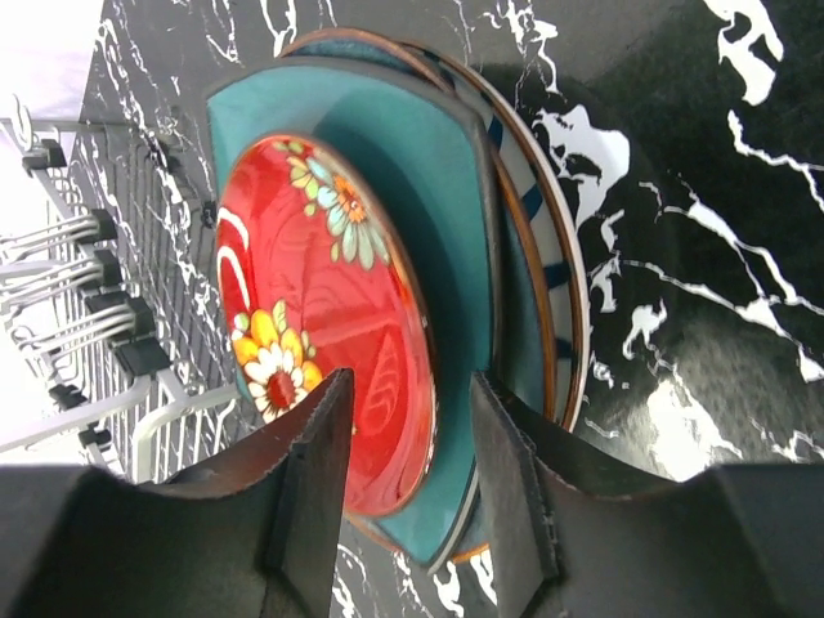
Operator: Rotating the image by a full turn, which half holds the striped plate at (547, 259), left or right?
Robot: right
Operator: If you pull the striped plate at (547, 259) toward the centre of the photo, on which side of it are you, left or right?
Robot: left
